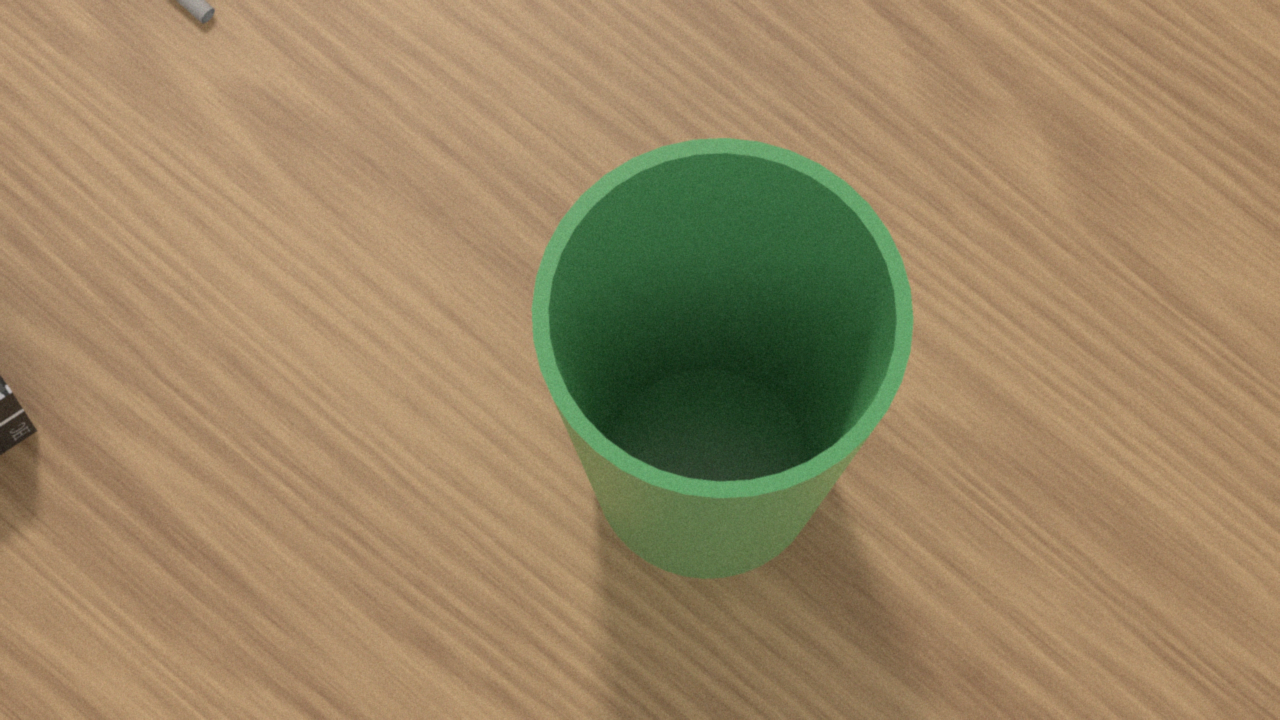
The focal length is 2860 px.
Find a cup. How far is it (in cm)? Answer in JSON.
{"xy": [719, 345], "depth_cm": 59.2}
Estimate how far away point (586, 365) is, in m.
0.556
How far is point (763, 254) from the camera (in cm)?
55.1
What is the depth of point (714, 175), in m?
0.526
